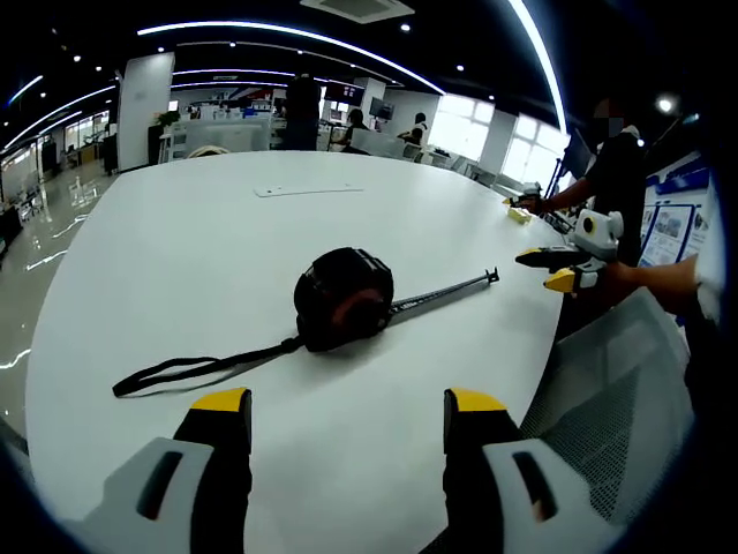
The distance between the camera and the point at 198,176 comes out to 54.3 centimeters.
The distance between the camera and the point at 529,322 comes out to 31.6 centimeters.
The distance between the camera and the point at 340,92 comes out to 286.5 centimeters.
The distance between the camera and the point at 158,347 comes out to 16.1 centimeters.
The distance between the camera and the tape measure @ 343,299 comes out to 17.7 centimeters.
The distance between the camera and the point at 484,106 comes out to 426.0 centimeters.
